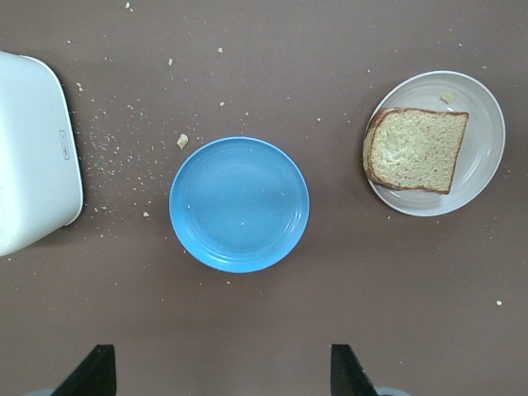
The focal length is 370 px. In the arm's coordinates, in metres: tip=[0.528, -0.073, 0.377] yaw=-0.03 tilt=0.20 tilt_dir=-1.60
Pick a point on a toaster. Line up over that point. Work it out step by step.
Toaster: at (12, 183)
Going straight down, the gripper lands at: (240, 183)
Gap right in the picture ≈ -0.228 m
Gap up in the picture ≈ 0.036 m
Picture right, in the arm's axes = (cos(yaw), sin(yaw)) = (cos(-0.03), sin(-0.03)) = (1.000, -0.030)
Picture up, in the arm's axes = (-sin(yaw), cos(yaw)) = (0.030, 1.000)
Move = gap right · picture right + gap up · picture up = -0.228 · (1.000, -0.030) + 0.036 · (0.030, 1.000) = (-0.227, 0.043) m
Target = tip + move = (0.528, -0.073) + (-0.227, 0.043) = (0.301, -0.030) m
Distance to move = √((-0.227)² + 0.043²) = 0.231 m
Already lined up (within 0.02 m)? 0.231 ≥ 0.02, so no
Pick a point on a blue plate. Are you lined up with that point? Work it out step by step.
Blue plate: at (239, 199)
Going straight down, the gripper lands at: (240, 183)
Gap right in the picture ≈ -0.001 m
Gap up in the picture ≈ -0.024 m
Picture right, in the arm's axes = (cos(yaw), sin(yaw)) = (cos(-0.03), sin(-0.03)) = (1.000, -0.030)
Picture up, in the arm's axes = (-sin(yaw), cos(yaw)) = (0.030, 1.000)
Move = gap right · picture right + gap up · picture up = -0.001 · (1.000, -0.030) + (-0.024) · (0.030, 1.000) = (-0.002, -0.024) m
Target = tip + move = (0.528, -0.073) + (-0.002, -0.024) = (0.526, -0.097) m
Distance to move = √((-0.002)² + (-0.024)²) = 0.024 m
Lined up (within 0.02 m)? 0.024 ≥ 0.02, so no
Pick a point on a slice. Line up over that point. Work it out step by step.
Slice: at (411, 147)
Going straight down, the gripper lands at: (240, 183)
Gap right in the picture ≈ 0.232 m
Gap up in the picture ≈ 0.049 m
Picture right, in the arm's axes = (cos(yaw), sin(yaw)) = (cos(-0.03), sin(-0.03)) = (1.000, -0.030)
Picture up, in the arm's axes = (-sin(yaw), cos(yaw)) = (0.030, 1.000)
Move = gap right · picture right + gap up · picture up = 0.232 · (1.000, -0.030) + 0.049 · (0.030, 1.000) = (0.233, 0.042) m
Target = tip + move = (0.528, -0.073) + (0.233, 0.042) = (0.761, -0.031) m
Distance to move = √(0.233² + 0.042²) = 0.237 m
Already lined up (within 0.02 m)? 0.237 ≥ 0.02, so no
